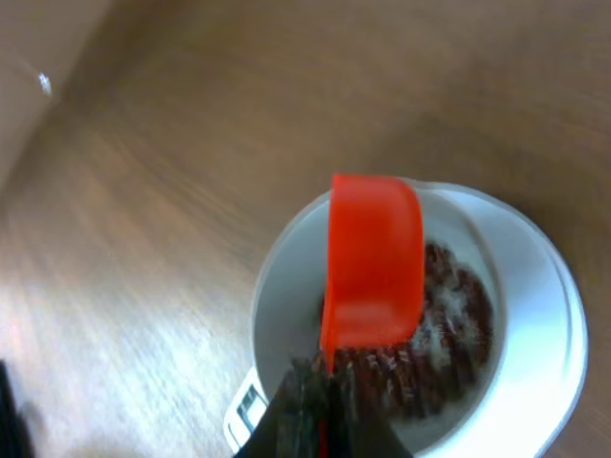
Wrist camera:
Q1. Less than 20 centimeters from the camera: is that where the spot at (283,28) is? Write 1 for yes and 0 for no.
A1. 0

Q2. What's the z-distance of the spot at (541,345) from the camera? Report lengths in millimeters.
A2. 169 millimeters.

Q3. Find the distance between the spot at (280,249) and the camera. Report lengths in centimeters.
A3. 21.3 centimeters.

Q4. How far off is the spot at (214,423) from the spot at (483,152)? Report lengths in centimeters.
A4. 27.3 centimeters.

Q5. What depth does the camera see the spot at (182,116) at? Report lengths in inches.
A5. 19.3 inches.

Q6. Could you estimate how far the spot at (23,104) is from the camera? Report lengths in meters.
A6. 0.763 meters.

